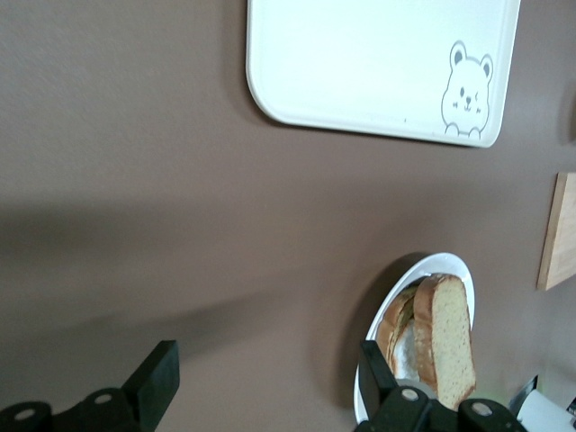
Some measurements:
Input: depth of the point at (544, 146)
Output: I'd estimate 23.4 inches.
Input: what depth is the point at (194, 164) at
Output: The depth is 8.9 inches.
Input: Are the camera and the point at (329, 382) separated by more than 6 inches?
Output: yes
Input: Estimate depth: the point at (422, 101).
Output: About 14.0 inches from the camera.
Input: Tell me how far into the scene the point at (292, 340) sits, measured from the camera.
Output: About 12.0 inches from the camera.
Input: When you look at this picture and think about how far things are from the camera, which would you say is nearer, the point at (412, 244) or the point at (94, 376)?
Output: The point at (94, 376) is closest.
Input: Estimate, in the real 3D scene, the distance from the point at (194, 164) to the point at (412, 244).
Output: Around 10.7 inches.
